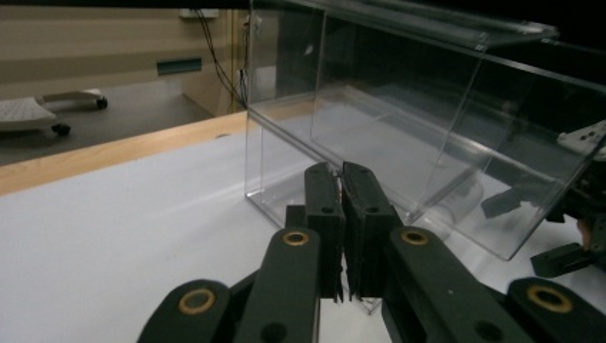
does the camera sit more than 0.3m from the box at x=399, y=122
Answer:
no
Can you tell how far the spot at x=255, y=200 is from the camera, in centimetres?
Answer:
I'd estimate 36.0cm.
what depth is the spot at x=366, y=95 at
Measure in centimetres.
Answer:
Approximately 20.8cm.
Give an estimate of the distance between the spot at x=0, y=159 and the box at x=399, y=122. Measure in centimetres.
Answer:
I get 178.2cm.
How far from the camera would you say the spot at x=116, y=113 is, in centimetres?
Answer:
The camera is 179.3cm from the spot at x=116, y=113.
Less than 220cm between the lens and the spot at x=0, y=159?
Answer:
yes
